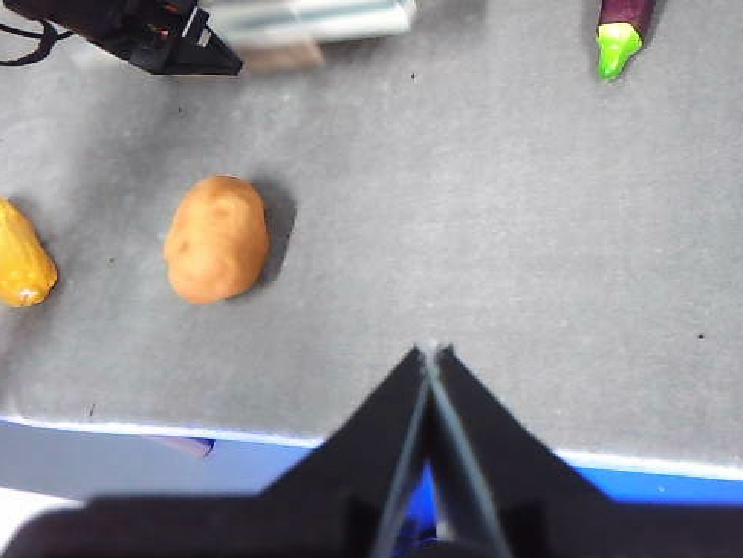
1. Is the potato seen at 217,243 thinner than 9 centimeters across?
Yep
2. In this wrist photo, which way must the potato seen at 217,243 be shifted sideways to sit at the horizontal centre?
Right
